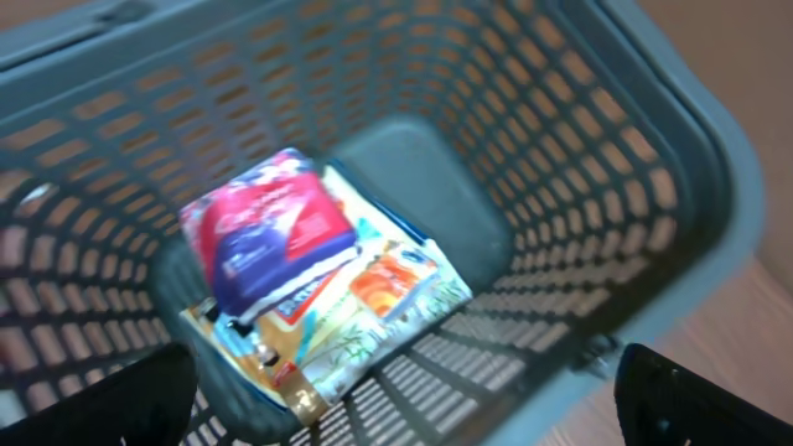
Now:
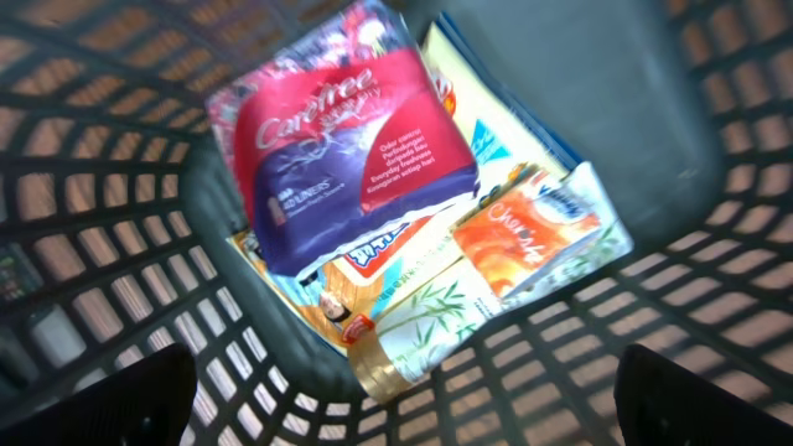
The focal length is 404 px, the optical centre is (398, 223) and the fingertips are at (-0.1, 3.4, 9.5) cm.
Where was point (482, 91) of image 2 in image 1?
[361, 199]
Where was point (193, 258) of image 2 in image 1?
[154, 325]
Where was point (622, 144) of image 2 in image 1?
[451, 228]
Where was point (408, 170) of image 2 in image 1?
[314, 235]
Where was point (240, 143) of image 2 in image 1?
[205, 230]
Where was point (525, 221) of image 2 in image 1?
[393, 269]
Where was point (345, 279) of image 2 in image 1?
[274, 328]
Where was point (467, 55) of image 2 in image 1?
[351, 180]
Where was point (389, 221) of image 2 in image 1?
[305, 270]
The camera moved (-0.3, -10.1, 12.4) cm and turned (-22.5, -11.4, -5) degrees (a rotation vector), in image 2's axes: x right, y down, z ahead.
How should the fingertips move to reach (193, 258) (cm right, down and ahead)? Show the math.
In image 1: (154, 325)
Lens distortion: small
With the camera's turn undone = (154, 325) rotated by (22.5, 11.4, 5) degrees = (255, 145)
Disparity in y = 145 - 258 = -113 px
Pixels from centre = 145 - 223 = -78 px
Depth = (focal length * move down - pixels from centre * move ahead) / disparity = (404 * (-10.1) - (-78) * 12.4) / (-113) = (-4080.4 - (-967.2)) / (-113) = -3113.2 / (-113) = 27.6 cm
Right of the camera = (x - centre x) * depth / focal length = (193 - 398) * 27.6 / 404 = -14.0 cm
Down from the camera = (y - centre y) * depth / focal length = (258 - 223) * 27.6 / 404 = 2.4 cm
From the fingertips = (right, down, depth) - fingertips = (-14.0, 2.4, 27.6) - (-0.1, 3.4, 9.5) = (-13.9, -1.0, 18.1) cm
Would the fingertips close on that exact spot? no
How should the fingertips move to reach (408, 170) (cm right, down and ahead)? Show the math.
In image 1: (314, 235)
Lens distortion: small
With the camera's turn undone = (314, 235) rotated by (22.5, 11.4, 5) degrees = (400, 66)
Disparity in y = 66 - 170 = -104 px
Pixels from centre = 66 - 223 = -157 px
Depth = (focal length * move down - pixels from centre * move ahead) / disparity = (404 * (-10.1) - (-157) * 12.4) / (-104) = (-4080.4 - (-1946.8)) / (-104) = -2133.6 / (-104) = 20.5 cm
Right of the camera = (x - centre x) * depth / focal length = (408 - 398) * 20.5 / 404 = 0.5 cm
Down from the camera = (y - centre y) * depth / focal length = (170 - 223) * 20.5 / 404 = -2.7 cm
From the fingertips = (right, down, depth) - fingertips = (0.5, -2.7, 20.5) - (-0.1, 3.4, 9.5) = (0.6, -6.1, 11.0) cm
Would the fingertips close on that exact spot? no
